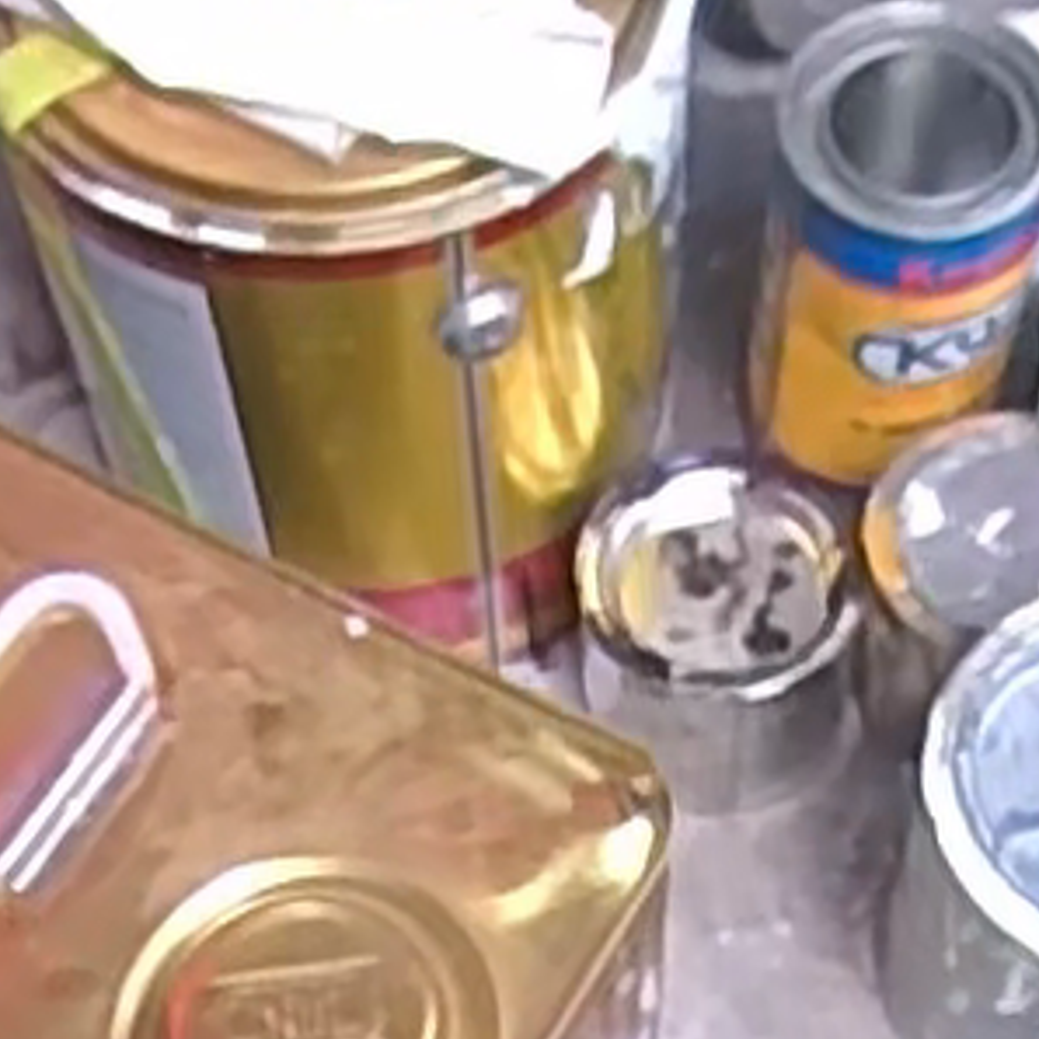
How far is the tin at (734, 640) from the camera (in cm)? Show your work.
Opposite edges: (717, 463), (717, 817)
Actual size ≈ 9.5 cm
Size in pixels = 817 - 463 = 354 px
Focal length ≈ 2400 px
Depth = focal length · actual size / size in pixels = 2400 · 9.5 / 354 = 64.4 cm
